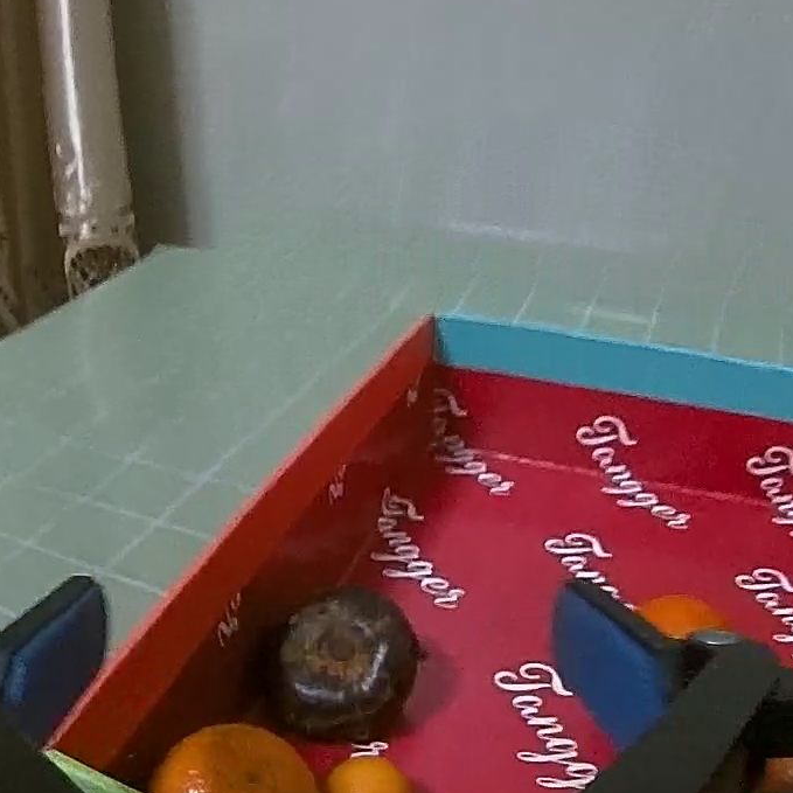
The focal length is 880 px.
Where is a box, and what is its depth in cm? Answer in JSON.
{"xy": [498, 463], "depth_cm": 34.9}
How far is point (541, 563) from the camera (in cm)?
29.1
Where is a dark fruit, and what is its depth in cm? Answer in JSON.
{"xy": [348, 653], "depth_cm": 22.1}
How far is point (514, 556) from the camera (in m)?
0.295
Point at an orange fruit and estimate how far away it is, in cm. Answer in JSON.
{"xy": [238, 779], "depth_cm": 17.2}
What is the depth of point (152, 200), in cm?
72.0
